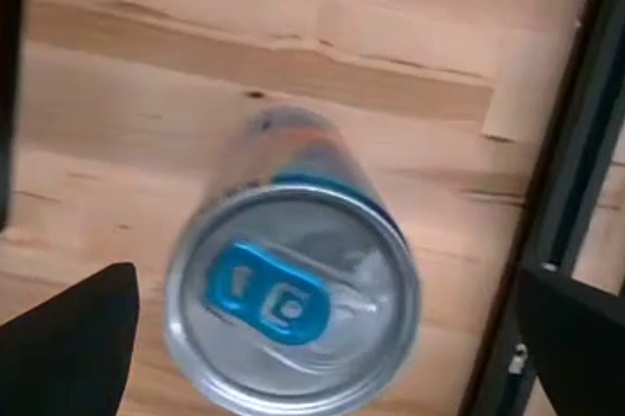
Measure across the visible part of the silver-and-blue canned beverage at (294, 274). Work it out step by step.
Physical size ≈ 5.1 cm
Opposite edges: (192, 218), (414, 340)
Apparent size = √((414 - 192)² + (340 - 218)²) = 253 px
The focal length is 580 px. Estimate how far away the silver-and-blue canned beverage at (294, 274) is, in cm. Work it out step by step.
Depth = focal length × physical size / apparent size = 580 × 5.1 / 253 = 11.7 cm
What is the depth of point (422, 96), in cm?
23.9
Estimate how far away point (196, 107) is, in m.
0.240
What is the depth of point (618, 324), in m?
0.079
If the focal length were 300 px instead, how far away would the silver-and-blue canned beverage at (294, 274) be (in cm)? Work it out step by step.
Depth = focal length × physical size / apparent size = 300 × 5.1 / 253 = 6.0 cm
